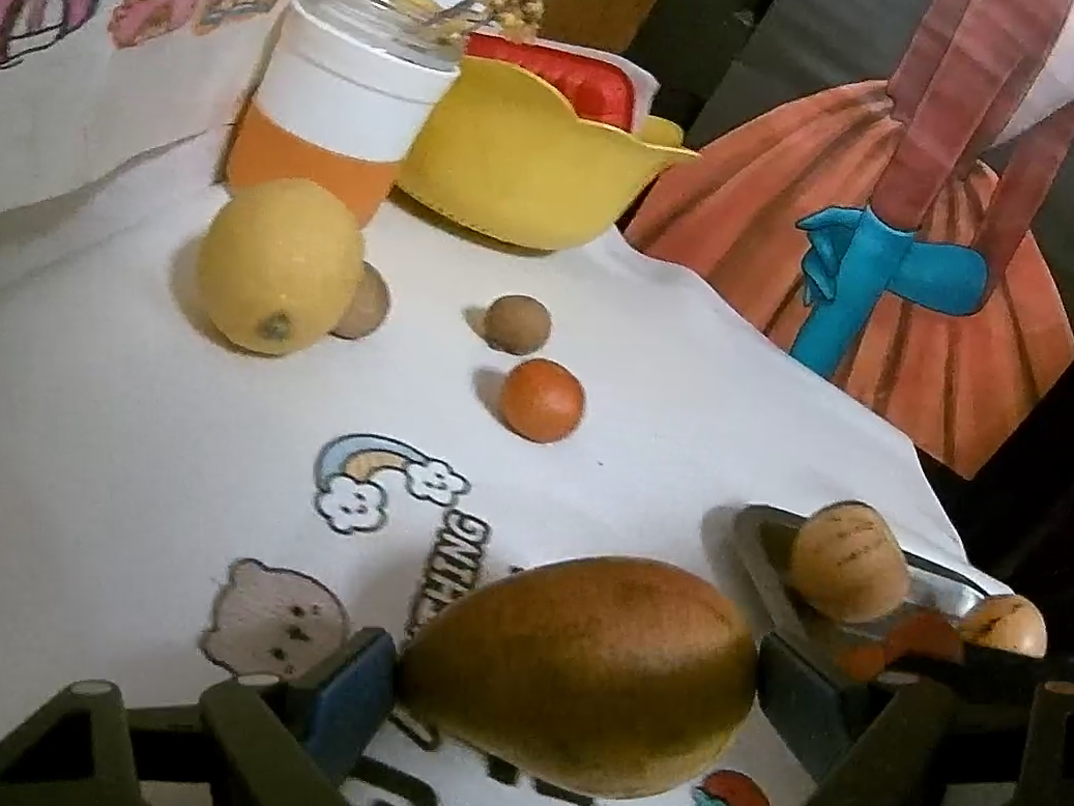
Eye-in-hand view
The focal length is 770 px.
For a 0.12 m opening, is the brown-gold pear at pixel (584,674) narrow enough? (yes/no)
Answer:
yes
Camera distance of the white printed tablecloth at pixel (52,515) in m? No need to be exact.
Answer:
Maybe 0.15 m.
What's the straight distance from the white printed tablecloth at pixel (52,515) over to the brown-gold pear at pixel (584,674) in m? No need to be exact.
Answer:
The distance is about 0.13 m.
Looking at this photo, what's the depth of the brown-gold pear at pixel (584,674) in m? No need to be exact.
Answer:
The camera is 0.13 m from the brown-gold pear at pixel (584,674).
